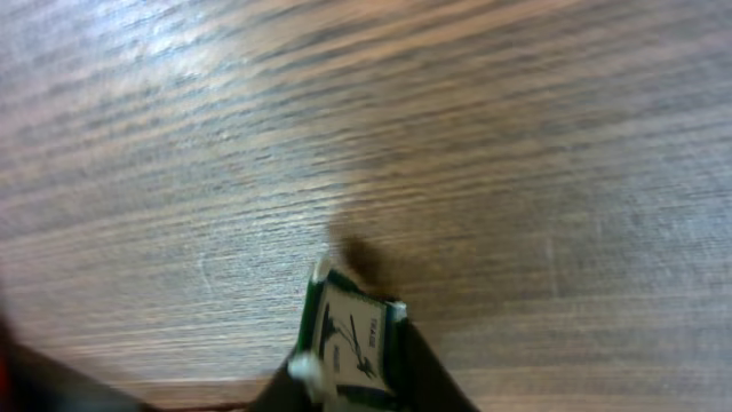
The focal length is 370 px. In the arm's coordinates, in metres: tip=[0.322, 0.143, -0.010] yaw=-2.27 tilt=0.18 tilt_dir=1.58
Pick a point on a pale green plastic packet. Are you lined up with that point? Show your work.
Pale green plastic packet: pixel (344, 362)
Where the gripper would land: (364, 327)
Gap right in the picture ≈ -0.001 m
Gap up in the picture ≈ 0.018 m, after correcting for the viewing angle (in raw pixels, the point is below the landing spot)
Picture right, in the arm's axes = (cos(yaw), sin(yaw)) = (cos(-2.27), sin(-2.27)) = (-0.644, -0.765)
Picture up, in the arm's axes = (-sin(yaw), cos(yaw)) = (0.765, -0.644)
Move = gap right * picture right + gap up * picture up = -0.001 * (-0.644, -0.765) + 0.018 * (0.765, -0.644) = (0.014, -0.011) m
New position = tip + move = (0.322, 0.143) + (0.014, -0.011) = (0.336, 0.132) m
Length of the move = sqrt(0.014^2 + (-0.011)^2) = 0.018 m
Lined up (within 0.02 m)? 0.018 < 0.02, so yes
